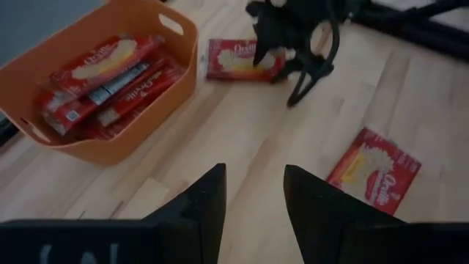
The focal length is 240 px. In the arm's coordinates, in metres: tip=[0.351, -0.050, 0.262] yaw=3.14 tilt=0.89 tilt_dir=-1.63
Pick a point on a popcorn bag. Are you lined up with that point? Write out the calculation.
Popcorn bag: at (374, 173)
Spot straight below the gripper: (232, 242)
Gap right in the image: about 0.228 m
Gap up in the image: about 0.100 m
Image right, in the arm's axes = (cos(yaw), sin(yaw)) = (cos(3.14), sin(3.14)) = (-1.000, 0.002)
Image up, in the arm's axes = (-sin(yaw), cos(yaw)) = (-0.002, -1.000)
Move = gap right * image right + gap up * image up = 0.228 * (-1.000, 0.002) + 0.100 * (-0.002, -1.000) = (-0.228, -0.100) m
Target = tip + move = (0.351, -0.050) + (-0.228, -0.100) = (0.123, -0.150) m
Distance to move = sqrt((-0.228)^2 + (-0.100)^2) = 0.249 m
Lined up (within 0.02 m)? 0.249 >= 0.02, so no
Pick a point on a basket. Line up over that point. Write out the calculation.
Basket: at (133, 17)
Spot straight below the gripper: (232, 242)
Gap right in the image: about -0.187 m
Gap up in the image: about 0.360 m
Image right, in the arm's axes = (cos(yaw), sin(yaw)) = (cos(3.14), sin(3.14)) = (-1.000, 0.002)
Image up, in the arm's axes = (-sin(yaw), cos(yaw)) = (-0.002, -1.000)
Move = gap right * image right + gap up * image up = -0.187 * (-1.000, 0.002) + 0.360 * (-0.002, -1.000) = (0.186, -0.360) m
Target = tip + move = (0.351, -0.050) + (0.186, -0.360) = (0.537, -0.410) m
Distance to move = sqrt(0.186^2 + (-0.360)^2) = 0.405 m
Lined up already (within 0.02 m)? 0.405 >= 0.02, so no
